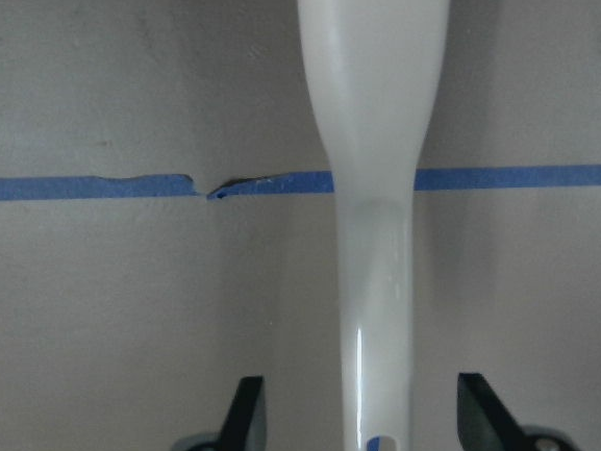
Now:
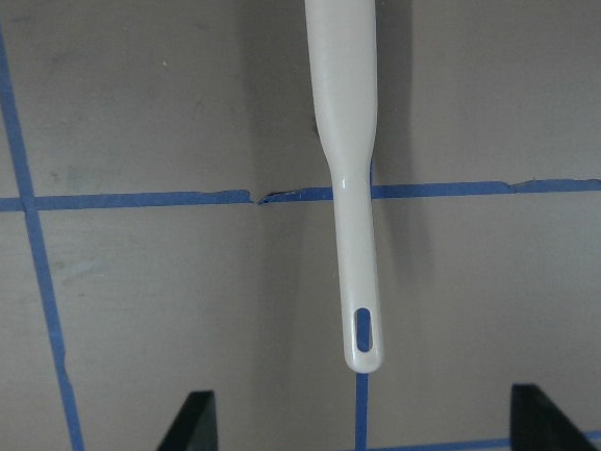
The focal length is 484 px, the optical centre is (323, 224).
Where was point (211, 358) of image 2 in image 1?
[155, 402]
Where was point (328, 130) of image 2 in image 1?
[334, 96]
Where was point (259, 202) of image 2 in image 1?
[211, 195]
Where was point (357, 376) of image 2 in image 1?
hidden
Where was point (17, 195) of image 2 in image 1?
out of view
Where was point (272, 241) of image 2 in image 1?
[235, 253]
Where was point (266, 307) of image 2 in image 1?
[231, 342]
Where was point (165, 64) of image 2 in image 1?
out of view
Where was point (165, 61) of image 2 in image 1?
out of view
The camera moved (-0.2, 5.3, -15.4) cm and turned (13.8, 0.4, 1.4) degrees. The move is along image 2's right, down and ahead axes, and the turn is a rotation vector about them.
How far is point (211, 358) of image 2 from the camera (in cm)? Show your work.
Match in image 1: (155, 402)
Lens distortion: small
Corrected for the turn = (155, 402) rotated by (-13.8, -0.4, -1.4) degrees = (135, 556)
Parallax in y = 556 - 358 = 198 px
Pixels from centre = 556 - 224 = 332 px
Depth = (focal length * move down - pixels from centre * move ahead) / parallax = (484 * 5.3 - 332 * (-15.4)) / 198 = (2565.2 - (-5112.8)) / 198 = 7678 / 198 = 38.8 cm
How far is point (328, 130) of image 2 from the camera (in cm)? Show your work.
Match in image 1: (334, 96)
Lens distortion: small
Corrected for the turn = (334, 96) rotated by (-13.8, -0.4, -1.4) degrees = (329, 215)
Parallax in y = 215 - 130 = 85 px
Pixels from centre = 215 - 224 = -9 px
Depth = (focal length * move down - pixels from centre * move ahead) / parallax = (484 * 5.3 - (-9) * (-15.4)) / 85 = (2565.2 - 138.6) / 85 = 2426.6 / 85 = 28.5 cm
